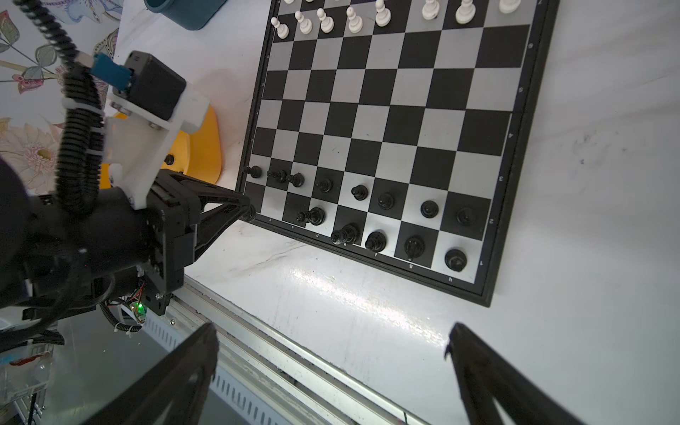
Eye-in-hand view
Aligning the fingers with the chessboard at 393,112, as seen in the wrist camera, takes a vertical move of 5.3 centimeters up.
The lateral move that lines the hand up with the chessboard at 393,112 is 6.8 centimeters right.
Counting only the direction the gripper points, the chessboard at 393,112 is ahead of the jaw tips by 19.9 centimeters.
